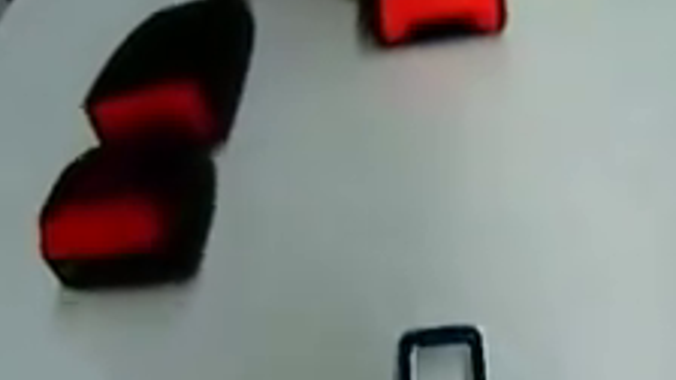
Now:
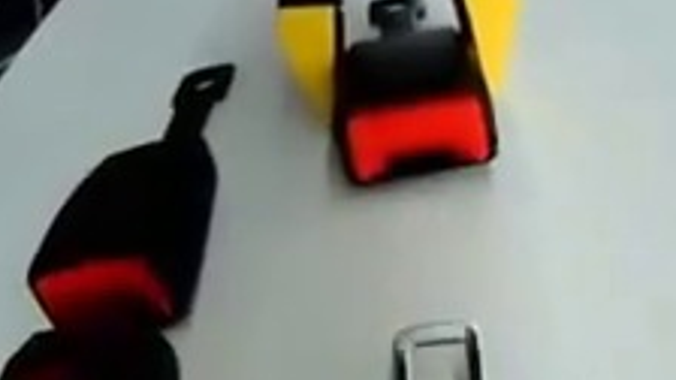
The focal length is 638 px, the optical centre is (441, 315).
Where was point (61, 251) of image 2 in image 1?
[116, 82]
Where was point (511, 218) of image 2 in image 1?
[517, 71]
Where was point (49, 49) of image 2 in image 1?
out of view
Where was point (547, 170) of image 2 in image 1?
[552, 35]
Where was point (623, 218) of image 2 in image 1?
[616, 77]
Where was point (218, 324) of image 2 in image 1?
[252, 149]
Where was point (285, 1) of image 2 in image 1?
out of view
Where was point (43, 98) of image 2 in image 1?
out of view
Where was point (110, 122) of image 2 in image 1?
out of view
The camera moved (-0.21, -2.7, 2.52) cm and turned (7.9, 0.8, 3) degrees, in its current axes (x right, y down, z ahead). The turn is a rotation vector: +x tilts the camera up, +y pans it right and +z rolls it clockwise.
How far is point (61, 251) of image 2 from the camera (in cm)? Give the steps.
Same point in image 1: (116, 82)
Lens distortion: too large to triangulate
Estimated depth ≈ 16.5 cm
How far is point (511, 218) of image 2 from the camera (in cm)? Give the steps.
Same point in image 1: (517, 71)
Lens distortion: too large to triangulate
Estimated depth ≈ 19.6 cm
